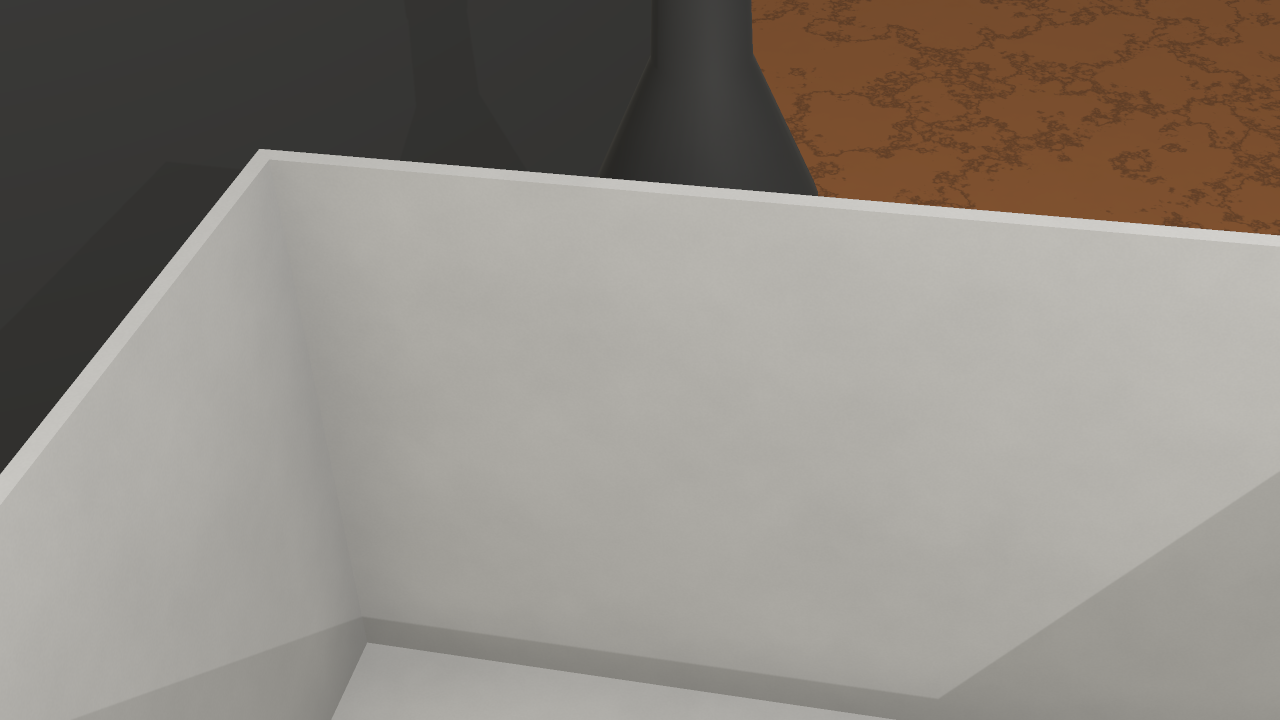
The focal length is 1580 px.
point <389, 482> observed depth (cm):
56
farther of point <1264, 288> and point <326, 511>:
point <326, 511>
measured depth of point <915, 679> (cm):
56
